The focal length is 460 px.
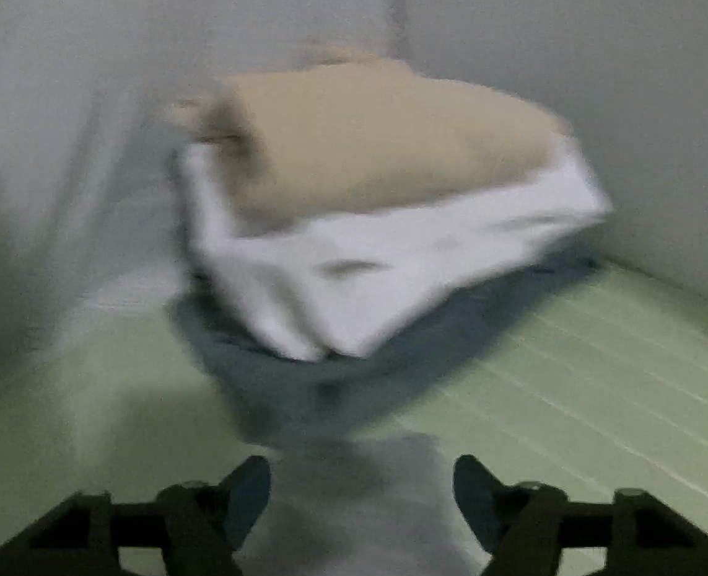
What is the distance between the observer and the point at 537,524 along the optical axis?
0.233ft

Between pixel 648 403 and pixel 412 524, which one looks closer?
pixel 412 524

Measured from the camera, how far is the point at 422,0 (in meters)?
0.45

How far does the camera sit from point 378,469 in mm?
226

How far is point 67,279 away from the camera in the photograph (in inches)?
15.95

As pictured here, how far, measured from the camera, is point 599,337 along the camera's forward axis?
292 mm

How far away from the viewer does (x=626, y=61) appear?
0.31 meters

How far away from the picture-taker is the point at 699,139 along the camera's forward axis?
0.29 m

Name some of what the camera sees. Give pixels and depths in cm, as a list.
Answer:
- lined green mat (633,403): 23.4 cm

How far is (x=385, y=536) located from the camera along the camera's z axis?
191 millimetres

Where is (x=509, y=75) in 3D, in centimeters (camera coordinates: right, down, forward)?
(15.2, -21.8, 41.4)

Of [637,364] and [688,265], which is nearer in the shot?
[637,364]

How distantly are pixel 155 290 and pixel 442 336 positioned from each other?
12.44 inches

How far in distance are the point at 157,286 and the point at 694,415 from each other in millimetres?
486

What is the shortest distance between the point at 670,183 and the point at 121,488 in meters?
0.47

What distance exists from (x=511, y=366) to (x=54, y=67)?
1.466 ft

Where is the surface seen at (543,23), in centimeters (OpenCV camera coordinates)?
(17.0, -25.3, 35.4)

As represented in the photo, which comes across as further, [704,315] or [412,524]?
[704,315]
